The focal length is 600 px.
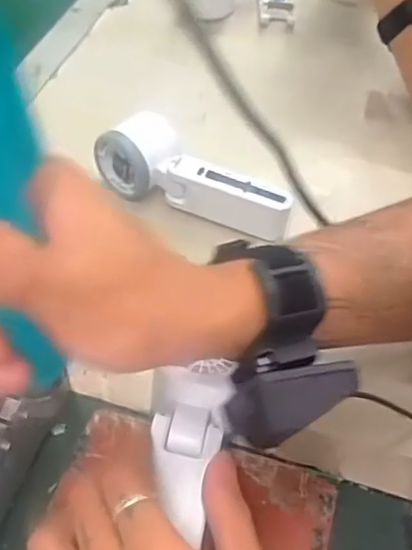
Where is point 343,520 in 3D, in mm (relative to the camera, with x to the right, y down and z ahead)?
(82, 147, 355)

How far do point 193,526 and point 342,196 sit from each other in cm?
35.0

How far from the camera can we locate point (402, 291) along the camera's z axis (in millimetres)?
312

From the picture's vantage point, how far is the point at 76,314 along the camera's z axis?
0.670 feet

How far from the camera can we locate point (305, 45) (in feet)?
2.236

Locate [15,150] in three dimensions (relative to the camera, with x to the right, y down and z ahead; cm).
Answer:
(-5.9, -3.9, 18.6)

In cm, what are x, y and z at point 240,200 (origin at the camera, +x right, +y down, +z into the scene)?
(2.7, -5.8, 47.8)

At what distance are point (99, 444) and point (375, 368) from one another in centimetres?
19.6

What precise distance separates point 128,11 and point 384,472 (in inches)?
23.11

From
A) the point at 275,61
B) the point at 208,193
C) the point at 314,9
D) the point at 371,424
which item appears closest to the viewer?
the point at 371,424

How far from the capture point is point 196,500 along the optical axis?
11.42 inches

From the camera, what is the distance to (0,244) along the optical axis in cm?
17.8

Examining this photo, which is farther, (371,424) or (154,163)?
(154,163)

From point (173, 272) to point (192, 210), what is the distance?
26.8 cm

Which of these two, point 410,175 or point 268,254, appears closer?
point 268,254

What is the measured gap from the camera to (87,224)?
21.6cm

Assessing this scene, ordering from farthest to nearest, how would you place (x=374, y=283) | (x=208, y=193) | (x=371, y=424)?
(x=208, y=193)
(x=371, y=424)
(x=374, y=283)

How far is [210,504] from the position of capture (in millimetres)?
287

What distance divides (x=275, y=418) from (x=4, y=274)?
0.460 ft

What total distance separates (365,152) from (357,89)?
0.377 feet

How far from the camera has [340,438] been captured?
38.6 cm

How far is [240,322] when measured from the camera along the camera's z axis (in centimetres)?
26.1
